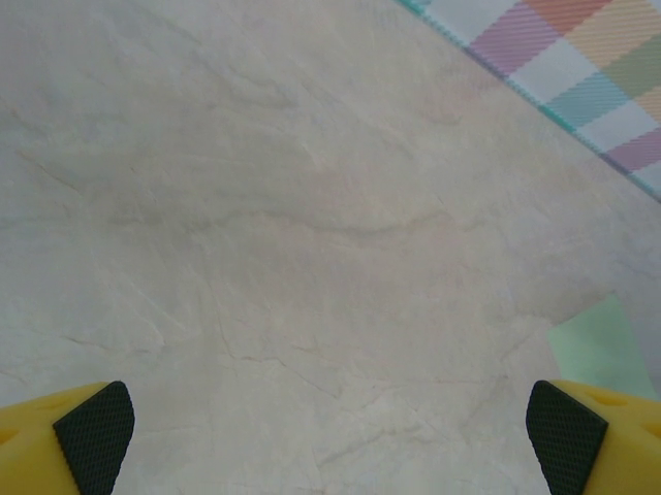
Tell me whether the surface at (126, 297) is closer to the camera than the surface at (597, 405).
A: No
B: Yes
Answer: A
For this image, is the surface at (472, 276) less than 100 cm away from the camera?
A: Yes
B: No
Answer: A
What's the camera depth reading for the surface at (515, 289)?
A: 69.7 cm
B: 32.4 cm
C: 102.2 cm
D: 47.5 cm
Answer: D
From the viewpoint of this shot, is the surface at (560, 91) under 30 cm away?
A: Yes
B: No
Answer: B
please estimate depth for the surface at (418, 372)
A: 37.1 cm
B: 20.9 cm
C: 6.6 cm
D: 11.8 cm
Answer: A
I want to know how far the surface at (545, 252) is from the camera.
A: 91.8 cm
B: 52.8 cm
Answer: B
